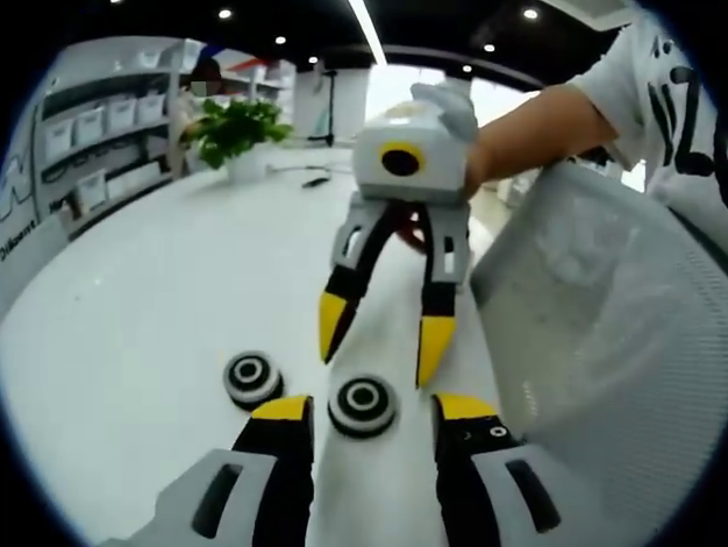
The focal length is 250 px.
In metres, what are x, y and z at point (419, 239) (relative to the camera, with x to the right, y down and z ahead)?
(0.051, -0.032, 0.225)

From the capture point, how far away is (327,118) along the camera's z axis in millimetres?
1815

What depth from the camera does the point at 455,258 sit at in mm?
156

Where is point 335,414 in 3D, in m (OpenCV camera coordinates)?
(-0.017, 0.082, 0.127)

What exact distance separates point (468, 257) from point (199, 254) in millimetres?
352

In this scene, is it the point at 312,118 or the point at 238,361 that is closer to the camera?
the point at 238,361

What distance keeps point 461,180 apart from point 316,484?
0.205m

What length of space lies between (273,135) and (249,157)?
0.340 feet

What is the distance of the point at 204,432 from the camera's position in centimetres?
11.5

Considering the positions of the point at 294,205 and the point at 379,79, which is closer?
the point at 294,205

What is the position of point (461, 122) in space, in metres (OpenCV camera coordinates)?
(0.059, -0.094, 0.124)

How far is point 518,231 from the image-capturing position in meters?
0.249

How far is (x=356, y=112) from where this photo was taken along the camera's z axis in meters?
4.091

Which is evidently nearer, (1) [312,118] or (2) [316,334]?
(2) [316,334]

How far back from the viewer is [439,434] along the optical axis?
76 mm

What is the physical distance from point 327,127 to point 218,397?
2198 millimetres

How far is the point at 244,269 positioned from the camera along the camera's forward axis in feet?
0.926

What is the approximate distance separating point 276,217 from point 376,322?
0.314 metres

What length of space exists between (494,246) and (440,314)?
18.3 centimetres

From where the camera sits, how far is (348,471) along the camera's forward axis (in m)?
0.110

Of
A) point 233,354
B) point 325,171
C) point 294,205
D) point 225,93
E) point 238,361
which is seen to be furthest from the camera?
point 225,93

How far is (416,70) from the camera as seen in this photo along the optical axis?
142.21 inches

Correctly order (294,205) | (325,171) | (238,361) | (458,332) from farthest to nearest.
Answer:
1. (325,171)
2. (294,205)
3. (458,332)
4. (238,361)
